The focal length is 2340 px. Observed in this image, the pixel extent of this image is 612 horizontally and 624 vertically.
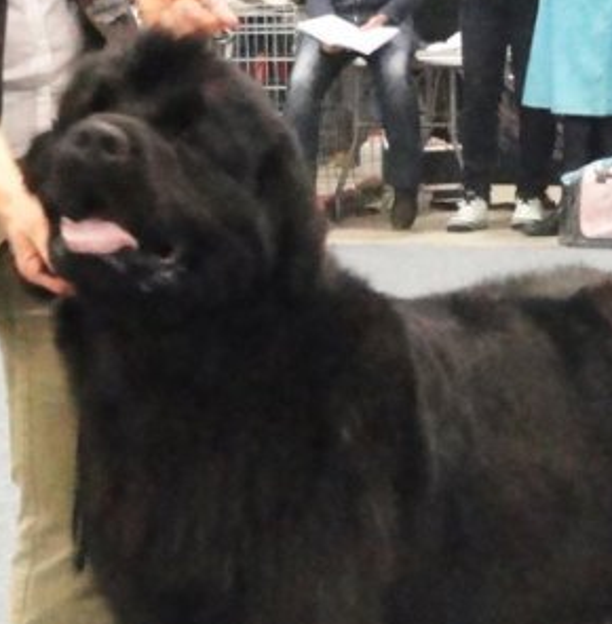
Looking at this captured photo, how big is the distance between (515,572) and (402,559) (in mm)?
185

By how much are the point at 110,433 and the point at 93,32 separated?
48 cm

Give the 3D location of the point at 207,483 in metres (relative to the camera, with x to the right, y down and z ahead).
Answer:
(-0.10, 0.18, 2.40)

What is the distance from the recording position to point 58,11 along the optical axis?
2593 millimetres

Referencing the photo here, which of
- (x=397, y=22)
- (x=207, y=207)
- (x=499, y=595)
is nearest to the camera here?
(x=207, y=207)

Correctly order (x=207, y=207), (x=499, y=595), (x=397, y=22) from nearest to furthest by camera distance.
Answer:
1. (x=207, y=207)
2. (x=499, y=595)
3. (x=397, y=22)

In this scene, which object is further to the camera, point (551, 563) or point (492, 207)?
point (492, 207)

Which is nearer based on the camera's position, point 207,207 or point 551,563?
point 207,207

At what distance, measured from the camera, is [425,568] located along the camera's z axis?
2.57 m

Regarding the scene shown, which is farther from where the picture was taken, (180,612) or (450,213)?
(450,213)

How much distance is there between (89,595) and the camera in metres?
2.72

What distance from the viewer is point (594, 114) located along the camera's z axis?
904 centimetres

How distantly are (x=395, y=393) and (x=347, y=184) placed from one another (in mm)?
7748

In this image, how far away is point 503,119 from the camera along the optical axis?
9.99 metres

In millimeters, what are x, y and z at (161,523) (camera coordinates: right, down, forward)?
(-150, 219, 2417)

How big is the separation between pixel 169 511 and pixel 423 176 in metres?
8.14

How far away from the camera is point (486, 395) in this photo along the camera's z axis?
2640mm

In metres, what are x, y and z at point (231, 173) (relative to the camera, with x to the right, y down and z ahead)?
(-0.07, -0.13, 2.26)

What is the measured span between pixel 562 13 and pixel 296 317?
674cm

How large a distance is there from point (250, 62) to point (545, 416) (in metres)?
7.22

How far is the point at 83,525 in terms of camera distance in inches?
99.2

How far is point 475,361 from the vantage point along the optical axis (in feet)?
8.70

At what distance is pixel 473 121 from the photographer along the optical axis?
9.26 m
